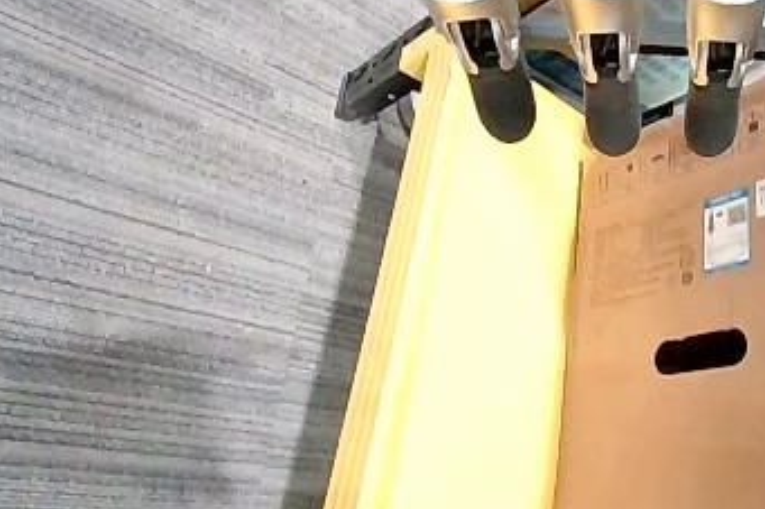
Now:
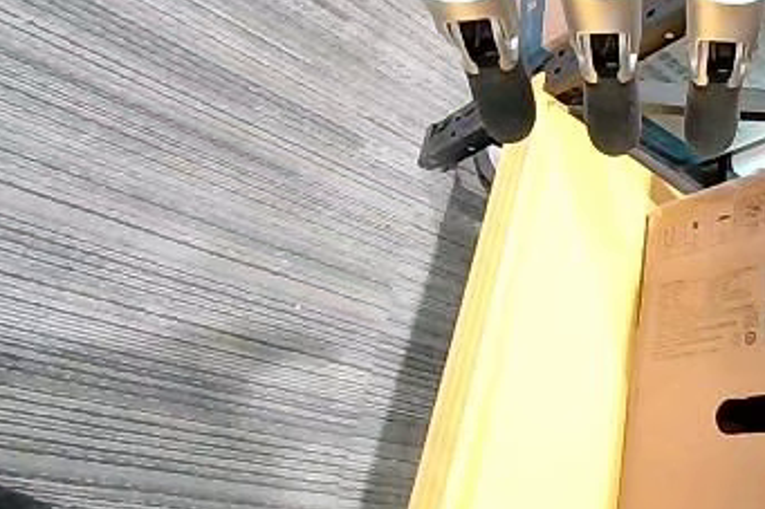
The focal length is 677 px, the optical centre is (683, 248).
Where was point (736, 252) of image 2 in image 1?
[671, 192]
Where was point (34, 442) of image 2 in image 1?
out of view
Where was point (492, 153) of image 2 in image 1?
[414, 100]
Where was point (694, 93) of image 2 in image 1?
on the gripper
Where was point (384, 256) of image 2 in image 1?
[302, 214]
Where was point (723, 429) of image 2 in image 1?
[662, 371]
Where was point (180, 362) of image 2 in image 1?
[78, 329]
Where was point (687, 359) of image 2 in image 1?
[625, 305]
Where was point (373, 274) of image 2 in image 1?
[290, 233]
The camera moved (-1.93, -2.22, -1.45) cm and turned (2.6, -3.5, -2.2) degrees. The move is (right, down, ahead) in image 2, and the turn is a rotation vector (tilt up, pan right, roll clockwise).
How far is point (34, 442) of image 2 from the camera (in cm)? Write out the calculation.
Match in image 1: out of view, so can't triangulate
Depth: about 44.4 cm
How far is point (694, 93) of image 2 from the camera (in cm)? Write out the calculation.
Match in image 1: it moves with the camera, so can't triangulate
Depth: about 15.6 cm
